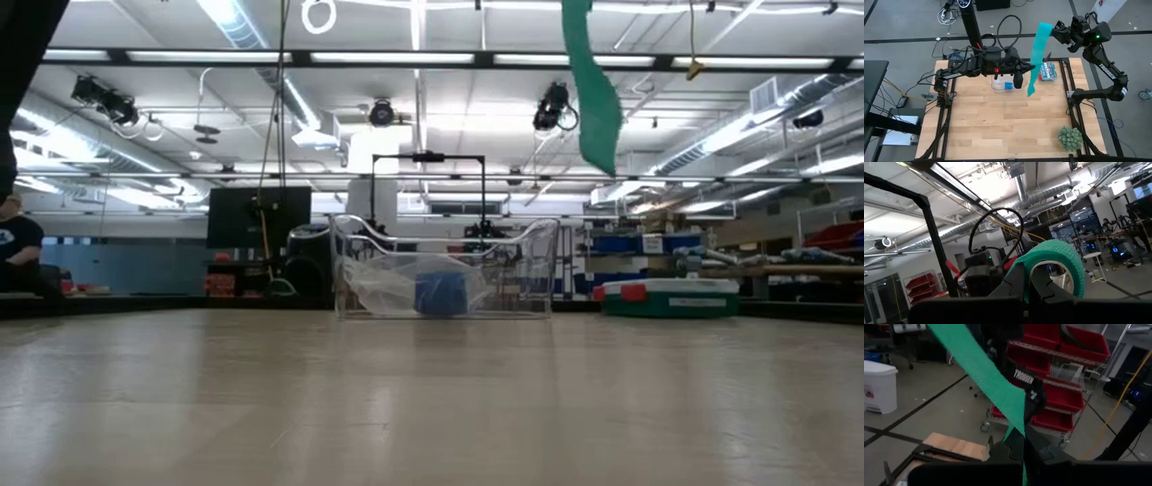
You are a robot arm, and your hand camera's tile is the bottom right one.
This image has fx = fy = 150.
Operator: what is distance of pixel x=1047, y=366 to the camera
Robot: 1.72 metres
Operator: what is distance of pixel x=1130, y=424 to the camera
Robot: 0.43 metres
Operator: what is distance of pixel x=935, y=413 to the camera
Robot: 2.25 metres
Operator: what is distance of pixel x=903, y=432 to the camera
Robot: 1.76 metres
Operator: what is distance of pixel x=929, y=361 to the camera
Robot: 4.35 metres
Operator: what is distance of pixel x=938, y=366 to the camera
Robot: 4.21 metres
Operator: What depth would a depth sensor at the camera report for pixel x=1062, y=359?
Robot: 1.68 metres
